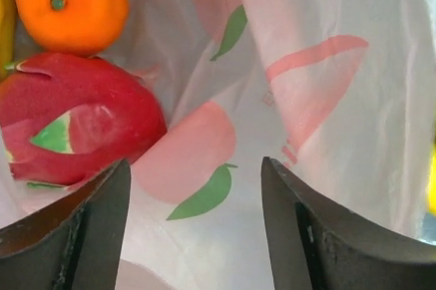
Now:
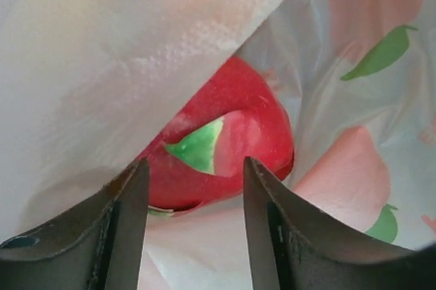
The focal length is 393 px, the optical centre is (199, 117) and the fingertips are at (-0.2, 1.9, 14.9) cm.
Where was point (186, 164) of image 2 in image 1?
[47, 149]
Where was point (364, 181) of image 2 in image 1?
[202, 147]
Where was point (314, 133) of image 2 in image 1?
[185, 106]
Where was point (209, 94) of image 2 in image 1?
[63, 95]
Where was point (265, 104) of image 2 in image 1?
[114, 94]
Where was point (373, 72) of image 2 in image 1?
[226, 51]
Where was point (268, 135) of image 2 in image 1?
[121, 116]
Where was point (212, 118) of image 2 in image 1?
[61, 113]
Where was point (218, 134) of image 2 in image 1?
[67, 124]
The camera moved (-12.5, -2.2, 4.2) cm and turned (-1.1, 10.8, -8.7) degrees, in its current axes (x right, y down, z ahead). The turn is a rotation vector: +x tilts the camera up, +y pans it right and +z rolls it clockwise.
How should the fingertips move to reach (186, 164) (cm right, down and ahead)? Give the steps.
In image 1: (47, 149)
Lens distortion: small
Corrected for the turn = (47, 149) rotated by (1.1, -10.8, 8.7) degrees = (-49, 113)
Shift in x = -49 − 186 = -235 px
Pixels from centre = -49 − 199 = -248 px
Depth = (focal length × move right − pixels from centre × move ahead) ÷ shift = (393 × (-12.5) − (-248) × 4.2) ÷ (-235) = (-4912.5 − (-1041.6)) ÷ (-235) = -3870.9 ÷ (-235) = 16.5 cm
Right of the camera = (x − centre x) × depth ÷ focal length = (186 − 199) × 16.5 ÷ 393 = -0.5 cm
Down from the camera = (y − centre y) × depth ÷ focal length = (164 − 117) × 16.5 ÷ 393 = 2.0 cm
From the fingertips = (right, down, depth) − fingertips = (-0.5, 2.0, 16.5) − (-0.2, 1.9, 14.9) = (-0.3, 0.1, 1.6) cm
Between the fingers? maybe
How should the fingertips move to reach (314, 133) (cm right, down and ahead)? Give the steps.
In image 1: (185, 106)
Lens distortion: small
Corrected for the turn = (185, 106) rotated by (1.1, -10.8, 8.7) degrees = (112, 90)
Shift in x = 112 − 314 = -202 px
Pixels from centre = 112 − 199 = -87 px
Depth = (focal length × move right − pixels from centre × move ahead) ÷ shift = (393 × (-12.5) − (-87) × 4.2) ÷ (-202) = (-4912.5 − (-365.4)) ÷ (-202) = -4547.1 ÷ (-202) = 22.5 cm
Right of the camera = (x − centre x) × depth ÷ focal length = (314 − 199) × 22.5 ÷ 393 = 6.6 cm
Down from the camera = (y − centre y) × depth ÷ focal length = (133 − 117) × 22.5 ÷ 393 = 0.9 cm
From the fingertips = (right, down, depth) − fingertips = (6.6, 0.9, 22.5) − (-0.2, 1.9, 14.9) = (6.8, -1.0, 7.6) cm
Between the fingers? no
